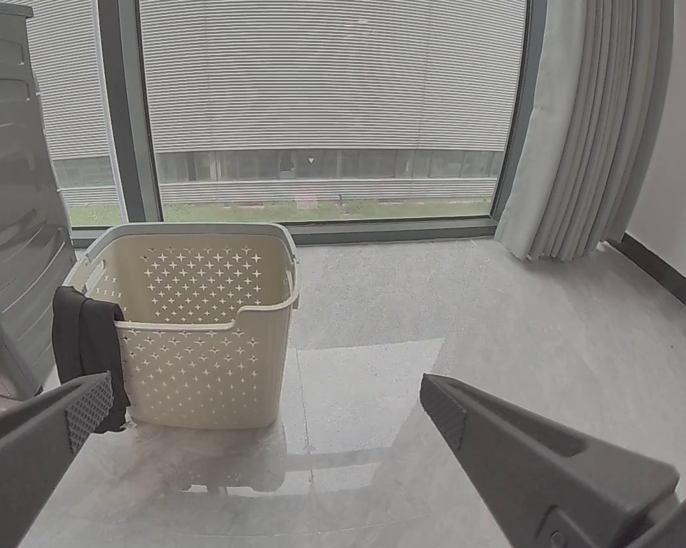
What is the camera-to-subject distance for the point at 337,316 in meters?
0.964

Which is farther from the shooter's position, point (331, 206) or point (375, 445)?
point (331, 206)

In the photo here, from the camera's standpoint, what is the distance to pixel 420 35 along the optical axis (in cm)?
98.6

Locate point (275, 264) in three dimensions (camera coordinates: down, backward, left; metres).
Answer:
(-0.018, -0.669, 0.136)

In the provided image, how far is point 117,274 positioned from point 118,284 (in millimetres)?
23

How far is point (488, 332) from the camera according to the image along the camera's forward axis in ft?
3.199

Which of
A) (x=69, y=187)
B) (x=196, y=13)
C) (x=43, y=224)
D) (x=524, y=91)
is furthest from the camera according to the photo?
(x=524, y=91)

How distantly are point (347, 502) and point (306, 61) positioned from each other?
1179 millimetres

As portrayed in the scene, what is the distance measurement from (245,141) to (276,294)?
64.1 centimetres

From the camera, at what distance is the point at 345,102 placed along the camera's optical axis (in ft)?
3.492

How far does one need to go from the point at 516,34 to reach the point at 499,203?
0.706m

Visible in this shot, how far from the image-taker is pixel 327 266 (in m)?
1.162

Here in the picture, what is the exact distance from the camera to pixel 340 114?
1.087 meters

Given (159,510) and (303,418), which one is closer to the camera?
(159,510)

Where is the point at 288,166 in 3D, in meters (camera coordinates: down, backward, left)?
(-0.389, -1.153, 0.188)

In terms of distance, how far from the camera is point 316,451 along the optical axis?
0.640 metres

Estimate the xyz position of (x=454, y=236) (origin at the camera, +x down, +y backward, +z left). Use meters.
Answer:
(-0.149, -1.422, -0.477)

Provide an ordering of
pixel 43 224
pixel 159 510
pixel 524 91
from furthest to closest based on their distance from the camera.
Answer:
pixel 524 91 > pixel 43 224 > pixel 159 510

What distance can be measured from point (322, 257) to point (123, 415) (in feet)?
2.794

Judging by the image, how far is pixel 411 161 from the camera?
49.85 inches

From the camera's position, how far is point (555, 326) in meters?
1.014

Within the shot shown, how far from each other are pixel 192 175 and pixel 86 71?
20.82 inches

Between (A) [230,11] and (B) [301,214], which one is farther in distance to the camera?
(B) [301,214]
